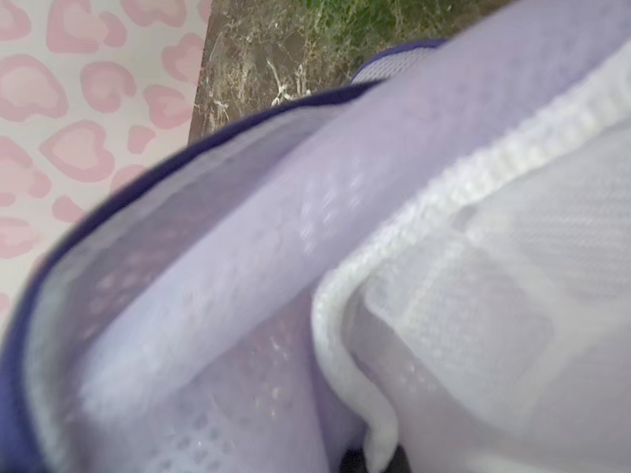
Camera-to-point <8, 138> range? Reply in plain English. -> 51.3 centimeters.
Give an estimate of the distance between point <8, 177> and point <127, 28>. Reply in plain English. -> Roughly 21.8 centimeters.
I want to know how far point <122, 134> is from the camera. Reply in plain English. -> It's about 56.3 centimeters away.
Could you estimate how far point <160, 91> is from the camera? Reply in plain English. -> Close to 56.5 centimeters.
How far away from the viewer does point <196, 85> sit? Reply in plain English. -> Roughly 57.9 centimeters from the viewpoint.
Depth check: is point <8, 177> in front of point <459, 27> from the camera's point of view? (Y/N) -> N
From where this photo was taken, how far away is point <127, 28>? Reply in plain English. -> Around 52.5 centimeters.
